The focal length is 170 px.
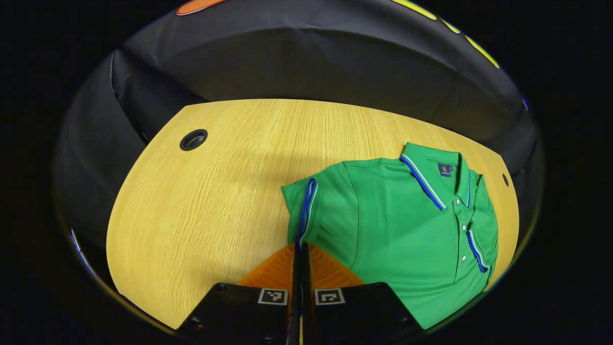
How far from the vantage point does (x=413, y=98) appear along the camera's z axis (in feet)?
0.79

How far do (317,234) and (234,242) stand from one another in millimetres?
82

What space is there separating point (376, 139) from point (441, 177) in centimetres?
12.9

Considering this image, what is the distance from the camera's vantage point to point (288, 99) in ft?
0.95

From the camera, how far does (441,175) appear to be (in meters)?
0.19

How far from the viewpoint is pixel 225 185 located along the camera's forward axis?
172mm

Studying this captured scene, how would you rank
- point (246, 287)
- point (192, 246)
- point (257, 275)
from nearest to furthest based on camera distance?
point (246, 287) < point (257, 275) < point (192, 246)

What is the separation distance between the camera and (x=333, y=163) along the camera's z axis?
0.20 metres

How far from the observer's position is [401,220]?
0.15 metres

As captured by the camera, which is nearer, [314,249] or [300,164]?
[314,249]

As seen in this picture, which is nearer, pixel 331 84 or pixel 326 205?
pixel 326 205

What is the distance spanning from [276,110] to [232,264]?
268mm

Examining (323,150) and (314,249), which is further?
(323,150)

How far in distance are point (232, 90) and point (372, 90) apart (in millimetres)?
271

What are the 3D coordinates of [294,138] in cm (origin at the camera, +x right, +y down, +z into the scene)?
(-1.6, -5.3, 22.2)

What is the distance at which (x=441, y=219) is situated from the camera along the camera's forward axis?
0.15m

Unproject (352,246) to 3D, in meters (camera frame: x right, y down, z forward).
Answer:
(0.044, 0.080, 0.137)

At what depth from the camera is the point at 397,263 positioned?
0.12 metres

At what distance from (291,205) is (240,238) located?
2.52 inches

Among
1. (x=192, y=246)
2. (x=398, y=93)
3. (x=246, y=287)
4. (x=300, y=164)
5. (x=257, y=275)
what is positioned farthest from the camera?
(x=398, y=93)

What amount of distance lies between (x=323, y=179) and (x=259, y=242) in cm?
10.4

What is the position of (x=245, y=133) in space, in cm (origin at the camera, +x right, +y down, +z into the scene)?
(-9.1, -6.8, 22.6)

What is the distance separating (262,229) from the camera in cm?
14.4
